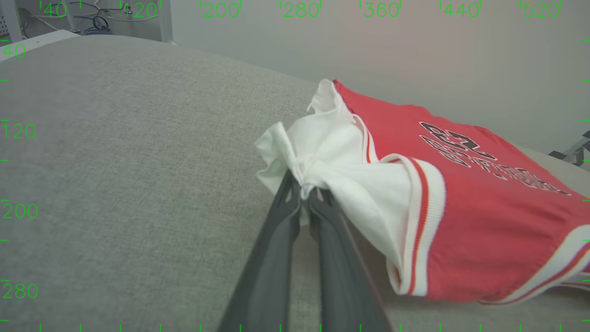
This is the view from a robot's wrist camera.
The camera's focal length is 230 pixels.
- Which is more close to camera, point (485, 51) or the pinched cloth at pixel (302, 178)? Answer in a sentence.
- In the comparison between point (485, 51) and the pinched cloth at pixel (302, 178), the closer to the camera is the pinched cloth at pixel (302, 178).
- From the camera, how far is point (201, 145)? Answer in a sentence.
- Point (201, 145) has a depth from the camera of 184 mm.
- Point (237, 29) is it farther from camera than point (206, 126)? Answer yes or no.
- yes
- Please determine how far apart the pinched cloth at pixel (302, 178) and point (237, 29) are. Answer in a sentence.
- Point (237, 29) lies at a distance from the pinched cloth at pixel (302, 178) of about 538 mm.
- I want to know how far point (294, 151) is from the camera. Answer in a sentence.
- Seen from the camera, point (294, 151) lies at a depth of 96 mm.
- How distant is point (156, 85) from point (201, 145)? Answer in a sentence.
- A straight line from point (201, 145) to point (156, 85) would be 100 mm long.
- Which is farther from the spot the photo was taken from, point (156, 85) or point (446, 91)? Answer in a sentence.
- Ranking point (156, 85) and point (446, 91) by depth, the farther comes out as point (446, 91).
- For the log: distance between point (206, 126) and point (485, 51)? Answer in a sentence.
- A string stretched from point (206, 126) to point (485, 51) would measure 616 mm.
